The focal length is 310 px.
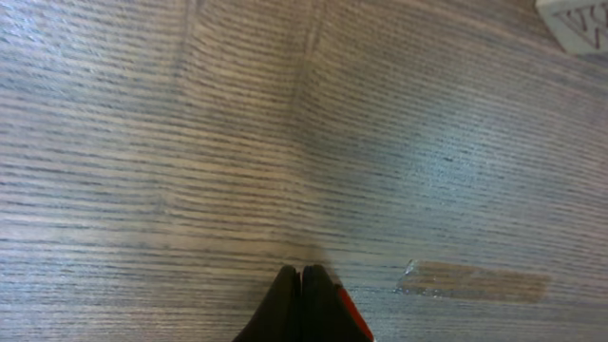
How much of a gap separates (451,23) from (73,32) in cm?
11.8

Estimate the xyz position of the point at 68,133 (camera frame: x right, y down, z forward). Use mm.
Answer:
(-69, -11, 89)

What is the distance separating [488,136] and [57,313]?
171 millimetres

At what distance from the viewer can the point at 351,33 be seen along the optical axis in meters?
0.10

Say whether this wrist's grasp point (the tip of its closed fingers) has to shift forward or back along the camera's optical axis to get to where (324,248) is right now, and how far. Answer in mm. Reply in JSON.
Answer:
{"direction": "forward", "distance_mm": 25}

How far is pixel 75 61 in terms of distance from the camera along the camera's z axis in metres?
0.08

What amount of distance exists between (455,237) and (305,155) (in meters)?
0.08

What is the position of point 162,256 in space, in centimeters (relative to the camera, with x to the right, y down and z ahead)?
(-4.9, 2.9, 10.5)

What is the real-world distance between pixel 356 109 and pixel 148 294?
9.8 cm

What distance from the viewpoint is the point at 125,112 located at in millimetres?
91

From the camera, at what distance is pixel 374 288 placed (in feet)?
0.43

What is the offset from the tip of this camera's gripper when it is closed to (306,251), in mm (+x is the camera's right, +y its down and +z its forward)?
(2, -3, 24)

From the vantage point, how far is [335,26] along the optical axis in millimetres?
99

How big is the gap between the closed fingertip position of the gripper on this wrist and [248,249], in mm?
27

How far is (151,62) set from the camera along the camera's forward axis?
0.292 ft

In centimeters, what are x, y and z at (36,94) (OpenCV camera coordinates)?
(-7.4, -2.1, 8.4)

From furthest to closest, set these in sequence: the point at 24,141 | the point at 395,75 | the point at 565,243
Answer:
the point at 565,243, the point at 395,75, the point at 24,141

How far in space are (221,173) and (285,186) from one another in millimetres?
22

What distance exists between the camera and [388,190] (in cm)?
12.0

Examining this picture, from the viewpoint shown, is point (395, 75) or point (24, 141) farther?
point (395, 75)

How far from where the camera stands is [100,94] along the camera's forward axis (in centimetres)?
8.8

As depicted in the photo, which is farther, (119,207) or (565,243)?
(565,243)

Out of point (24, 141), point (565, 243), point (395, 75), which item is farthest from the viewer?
point (565, 243)

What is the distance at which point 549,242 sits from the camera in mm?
152

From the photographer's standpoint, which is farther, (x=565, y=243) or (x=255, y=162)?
(x=565, y=243)

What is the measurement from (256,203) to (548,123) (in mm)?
128

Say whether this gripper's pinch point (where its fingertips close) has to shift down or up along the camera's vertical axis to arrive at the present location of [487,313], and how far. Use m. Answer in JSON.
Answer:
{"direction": "down", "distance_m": 0.039}
